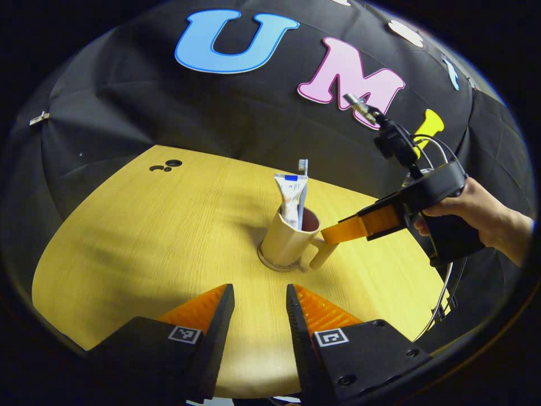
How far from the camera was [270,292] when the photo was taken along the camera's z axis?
0.828ft

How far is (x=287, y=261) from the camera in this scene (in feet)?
0.966

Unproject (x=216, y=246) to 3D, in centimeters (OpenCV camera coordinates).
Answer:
(-9.5, 8.7, 29.8)

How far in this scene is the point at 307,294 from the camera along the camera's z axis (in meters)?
0.123

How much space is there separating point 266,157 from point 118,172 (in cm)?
48.3

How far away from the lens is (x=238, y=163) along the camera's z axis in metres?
0.608

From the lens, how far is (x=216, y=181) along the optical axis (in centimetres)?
47.2

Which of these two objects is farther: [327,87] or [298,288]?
[327,87]

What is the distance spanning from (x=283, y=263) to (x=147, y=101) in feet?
2.102

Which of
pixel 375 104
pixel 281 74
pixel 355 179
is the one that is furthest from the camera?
pixel 355 179

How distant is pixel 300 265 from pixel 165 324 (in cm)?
28.8

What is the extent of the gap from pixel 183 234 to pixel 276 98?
47.4 centimetres

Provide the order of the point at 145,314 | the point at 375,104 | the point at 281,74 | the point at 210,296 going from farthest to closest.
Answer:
the point at 375,104
the point at 281,74
the point at 145,314
the point at 210,296

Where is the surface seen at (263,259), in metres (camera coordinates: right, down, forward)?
(-0.012, 0.112, 0.305)

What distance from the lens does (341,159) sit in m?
0.621

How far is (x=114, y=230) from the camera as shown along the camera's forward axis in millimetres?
232

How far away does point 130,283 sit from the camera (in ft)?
0.578

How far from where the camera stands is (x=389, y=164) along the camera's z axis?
635mm

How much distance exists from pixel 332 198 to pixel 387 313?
0.460 meters

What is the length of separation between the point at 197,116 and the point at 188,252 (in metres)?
0.463

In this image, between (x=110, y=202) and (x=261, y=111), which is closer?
(x=110, y=202)

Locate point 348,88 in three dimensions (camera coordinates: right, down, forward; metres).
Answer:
(0.245, -0.404, 0.417)

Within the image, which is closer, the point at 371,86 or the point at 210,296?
the point at 210,296
